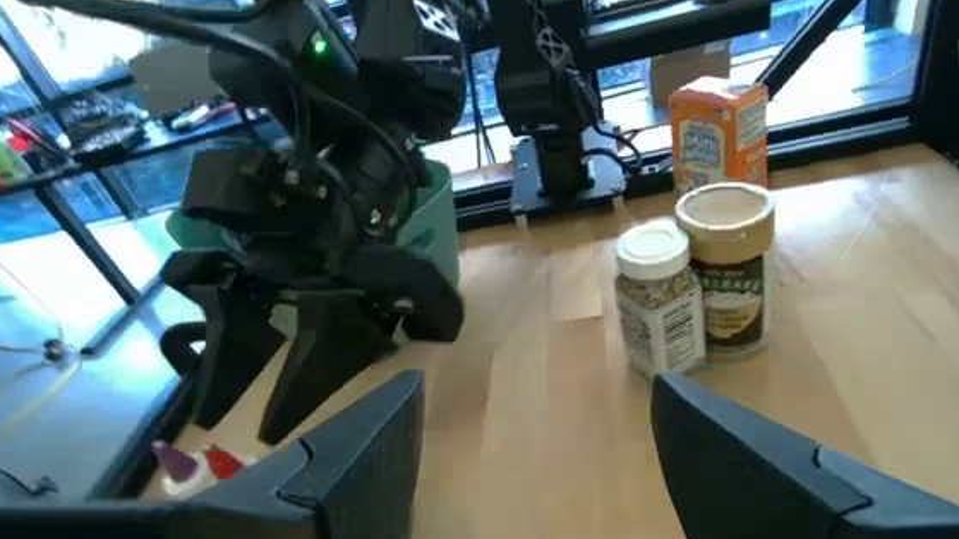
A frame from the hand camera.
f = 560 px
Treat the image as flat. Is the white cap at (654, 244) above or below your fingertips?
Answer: above
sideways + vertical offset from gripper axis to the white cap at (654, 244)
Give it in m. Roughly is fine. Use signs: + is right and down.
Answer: 0.09, 0.03
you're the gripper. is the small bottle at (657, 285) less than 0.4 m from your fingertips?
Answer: yes
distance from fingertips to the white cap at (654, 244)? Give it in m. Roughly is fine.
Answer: 0.26
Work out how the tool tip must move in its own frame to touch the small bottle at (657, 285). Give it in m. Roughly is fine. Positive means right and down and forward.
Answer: 0.10, 0.05, 0.23
